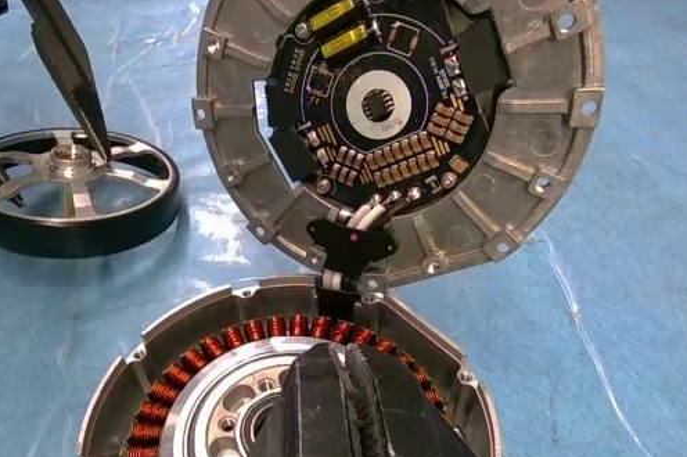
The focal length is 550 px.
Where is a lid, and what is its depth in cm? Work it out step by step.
Position in the image: (427, 114)
Edge pixels: (205, 133), (592, 133)
Span in pixels = 592 - 205 = 387 px
True span: about 9.1 cm
Depth = focal length * true span / span in pixels = 550 * 9.1 / 387 = 12.9 cm
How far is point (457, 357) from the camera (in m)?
0.134
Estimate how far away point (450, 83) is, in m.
0.120
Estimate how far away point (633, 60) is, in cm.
29.1
